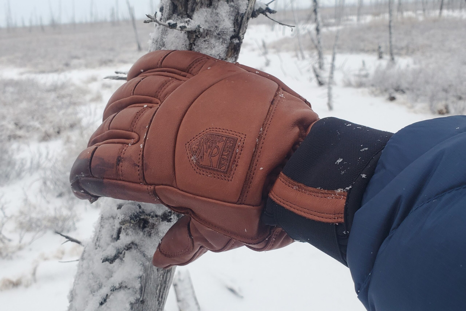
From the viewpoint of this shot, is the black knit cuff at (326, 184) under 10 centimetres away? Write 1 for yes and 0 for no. 0
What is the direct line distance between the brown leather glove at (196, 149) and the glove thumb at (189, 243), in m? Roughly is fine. about 0.09 metres
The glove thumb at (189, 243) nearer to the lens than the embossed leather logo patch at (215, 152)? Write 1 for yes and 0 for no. 0
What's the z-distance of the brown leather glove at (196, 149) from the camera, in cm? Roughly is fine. about 27 centimetres
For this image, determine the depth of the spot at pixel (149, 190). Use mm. about 277 millimetres
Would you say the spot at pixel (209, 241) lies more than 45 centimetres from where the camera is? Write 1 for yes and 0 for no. 0
